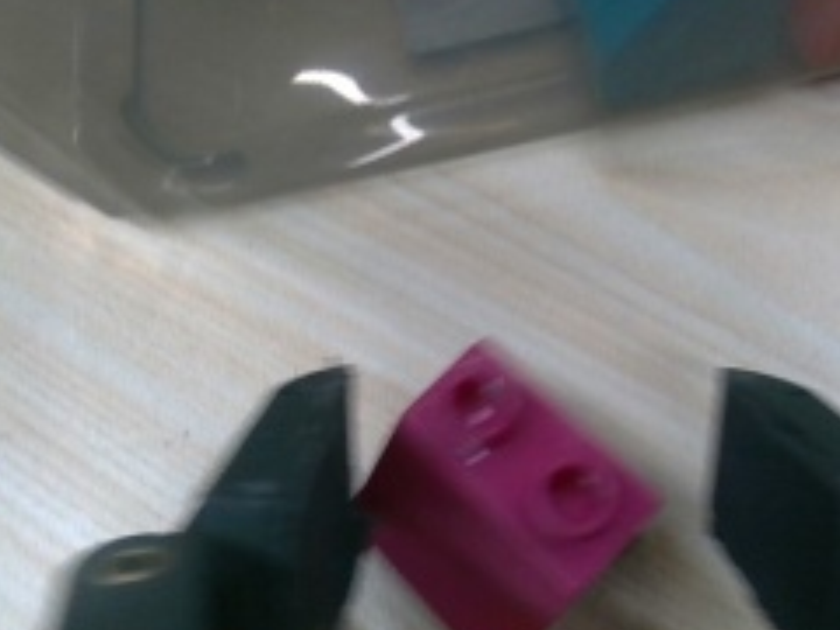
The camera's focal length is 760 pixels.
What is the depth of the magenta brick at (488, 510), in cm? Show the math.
Real size ≈ 2.8 cm
Endpoints: (414, 589), (572, 421)
Size in the image = sqrt((572 - 414)^2 + (589 - 421)^2) = 231 px
Distance = focal length * real size / size in the image = 760 * 2.8 / 231 = 9.2 cm
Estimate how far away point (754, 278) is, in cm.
13.0
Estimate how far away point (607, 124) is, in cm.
14.2
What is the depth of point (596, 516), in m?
0.086
